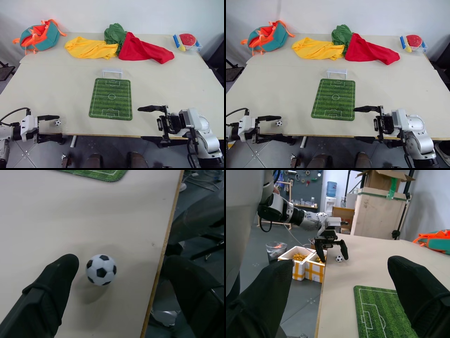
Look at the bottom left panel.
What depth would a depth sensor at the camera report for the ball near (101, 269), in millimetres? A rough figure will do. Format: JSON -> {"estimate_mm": 101}
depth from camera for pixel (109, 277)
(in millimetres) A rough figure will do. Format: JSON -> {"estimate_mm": 103}
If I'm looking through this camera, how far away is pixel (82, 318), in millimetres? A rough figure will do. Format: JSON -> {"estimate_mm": 104}
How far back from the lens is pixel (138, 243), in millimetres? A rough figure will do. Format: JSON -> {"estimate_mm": 138}
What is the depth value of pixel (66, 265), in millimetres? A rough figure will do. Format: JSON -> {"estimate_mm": 84}
